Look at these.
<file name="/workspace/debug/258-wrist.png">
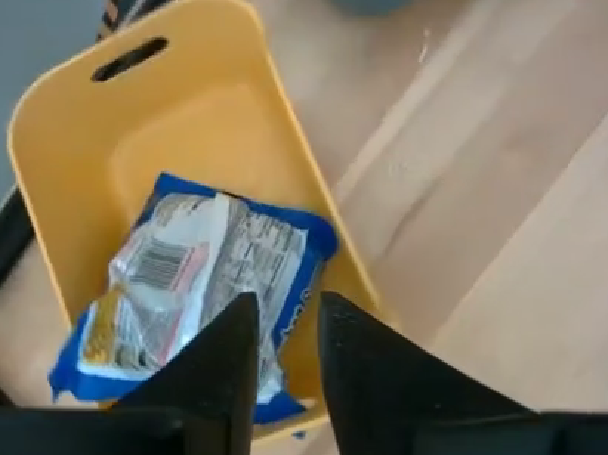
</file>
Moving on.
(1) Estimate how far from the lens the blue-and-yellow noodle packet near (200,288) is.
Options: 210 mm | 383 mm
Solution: 210 mm
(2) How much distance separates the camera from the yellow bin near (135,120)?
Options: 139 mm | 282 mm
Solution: 282 mm
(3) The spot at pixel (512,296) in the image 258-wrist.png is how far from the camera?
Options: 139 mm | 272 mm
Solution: 272 mm
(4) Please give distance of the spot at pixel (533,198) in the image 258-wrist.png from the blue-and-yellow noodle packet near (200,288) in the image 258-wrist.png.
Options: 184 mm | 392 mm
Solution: 184 mm
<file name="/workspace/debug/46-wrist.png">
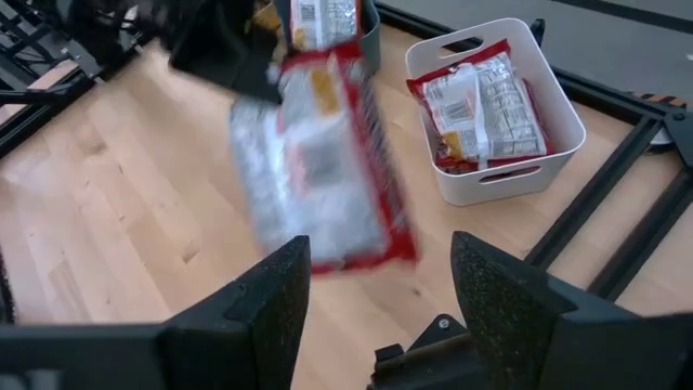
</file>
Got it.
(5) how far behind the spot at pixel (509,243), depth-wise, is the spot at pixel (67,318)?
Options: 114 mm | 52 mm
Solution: 114 mm
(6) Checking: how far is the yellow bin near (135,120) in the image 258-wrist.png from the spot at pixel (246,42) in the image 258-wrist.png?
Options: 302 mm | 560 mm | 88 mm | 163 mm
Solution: 88 mm
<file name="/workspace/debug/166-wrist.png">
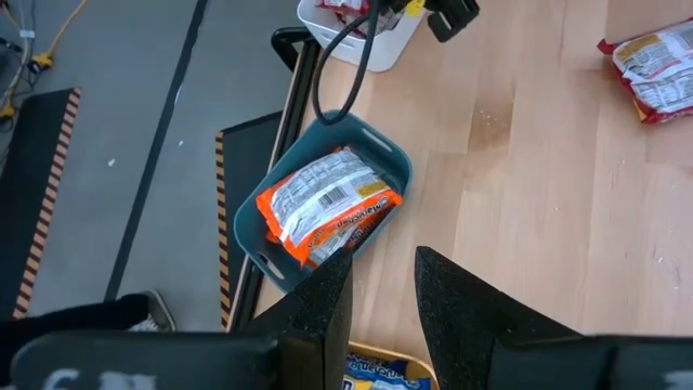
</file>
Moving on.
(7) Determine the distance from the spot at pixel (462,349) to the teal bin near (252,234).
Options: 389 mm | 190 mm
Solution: 389 mm
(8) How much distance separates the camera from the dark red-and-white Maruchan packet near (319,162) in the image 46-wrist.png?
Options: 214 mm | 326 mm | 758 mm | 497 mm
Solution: 214 mm
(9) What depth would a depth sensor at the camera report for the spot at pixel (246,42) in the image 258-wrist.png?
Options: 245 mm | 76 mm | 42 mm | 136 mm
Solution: 245 mm
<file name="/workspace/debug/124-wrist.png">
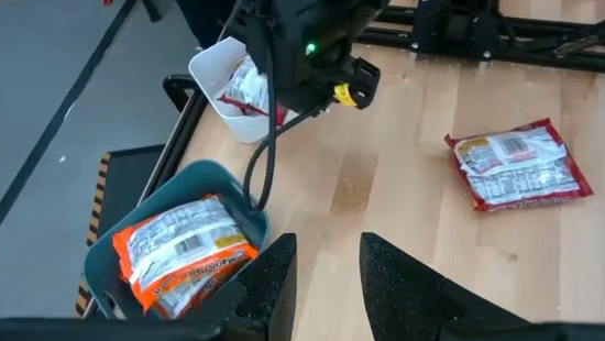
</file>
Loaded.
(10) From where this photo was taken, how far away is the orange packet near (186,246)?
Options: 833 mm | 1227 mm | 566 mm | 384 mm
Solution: 384 mm
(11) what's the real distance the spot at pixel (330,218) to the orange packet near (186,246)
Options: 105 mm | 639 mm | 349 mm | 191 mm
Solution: 191 mm
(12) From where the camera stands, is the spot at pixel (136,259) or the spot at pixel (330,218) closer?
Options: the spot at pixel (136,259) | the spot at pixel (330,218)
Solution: the spot at pixel (136,259)
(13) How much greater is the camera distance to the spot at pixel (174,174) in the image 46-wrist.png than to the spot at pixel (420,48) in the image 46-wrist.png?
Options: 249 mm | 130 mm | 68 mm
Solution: 130 mm
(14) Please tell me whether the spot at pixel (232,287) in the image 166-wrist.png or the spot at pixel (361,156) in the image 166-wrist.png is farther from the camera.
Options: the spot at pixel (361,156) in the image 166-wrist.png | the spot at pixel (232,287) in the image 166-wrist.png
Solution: the spot at pixel (232,287) in the image 166-wrist.png
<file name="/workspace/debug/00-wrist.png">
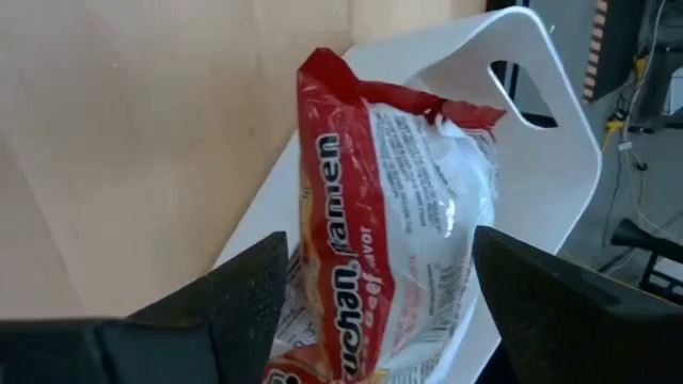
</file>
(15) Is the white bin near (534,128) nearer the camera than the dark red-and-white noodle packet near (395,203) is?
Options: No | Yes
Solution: No
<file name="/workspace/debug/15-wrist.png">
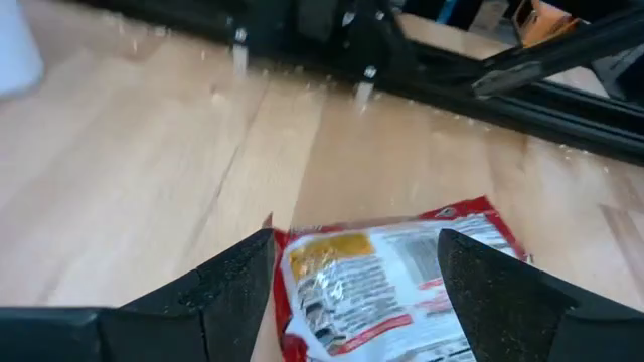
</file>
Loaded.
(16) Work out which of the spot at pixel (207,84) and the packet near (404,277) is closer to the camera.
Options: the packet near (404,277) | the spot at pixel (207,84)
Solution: the packet near (404,277)
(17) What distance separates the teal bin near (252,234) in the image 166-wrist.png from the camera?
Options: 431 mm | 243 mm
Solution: 431 mm
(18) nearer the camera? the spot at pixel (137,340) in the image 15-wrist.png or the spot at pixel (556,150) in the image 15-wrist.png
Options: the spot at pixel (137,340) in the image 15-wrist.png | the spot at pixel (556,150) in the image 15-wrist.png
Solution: the spot at pixel (137,340) in the image 15-wrist.png
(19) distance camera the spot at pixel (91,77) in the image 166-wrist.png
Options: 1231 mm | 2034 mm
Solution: 2034 mm
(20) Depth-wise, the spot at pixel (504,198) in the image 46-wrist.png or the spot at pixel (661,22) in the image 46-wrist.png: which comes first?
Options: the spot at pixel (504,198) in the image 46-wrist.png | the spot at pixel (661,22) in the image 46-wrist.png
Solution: the spot at pixel (504,198) in the image 46-wrist.png
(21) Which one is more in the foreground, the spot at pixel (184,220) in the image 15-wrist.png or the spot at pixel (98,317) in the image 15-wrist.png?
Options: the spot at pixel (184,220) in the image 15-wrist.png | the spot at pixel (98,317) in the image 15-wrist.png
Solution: the spot at pixel (98,317) in the image 15-wrist.png
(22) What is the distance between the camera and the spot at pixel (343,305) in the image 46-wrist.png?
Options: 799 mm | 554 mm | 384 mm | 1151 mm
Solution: 384 mm
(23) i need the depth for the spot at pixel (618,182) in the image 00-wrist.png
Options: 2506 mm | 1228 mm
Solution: 2506 mm
